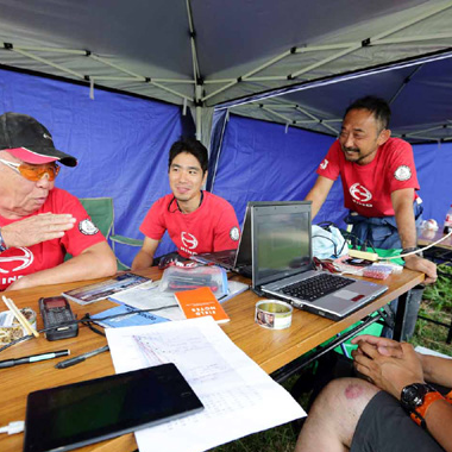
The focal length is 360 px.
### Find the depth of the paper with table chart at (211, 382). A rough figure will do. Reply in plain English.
The image puts the paper with table chart at (211, 382) at a depth of 55 cm.

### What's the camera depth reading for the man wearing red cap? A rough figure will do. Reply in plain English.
The man wearing red cap sits 105 cm from the camera.

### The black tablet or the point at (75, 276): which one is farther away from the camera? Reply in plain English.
Between the black tablet and the point at (75, 276), the object deeper in the scene is the point at (75, 276).

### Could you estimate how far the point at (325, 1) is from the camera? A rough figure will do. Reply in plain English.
The point at (325, 1) is at a depth of 152 cm.

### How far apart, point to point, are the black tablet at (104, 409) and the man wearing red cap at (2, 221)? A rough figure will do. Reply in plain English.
The actual distance between the black tablet at (104, 409) and the man wearing red cap at (2, 221) is close to 78 cm.

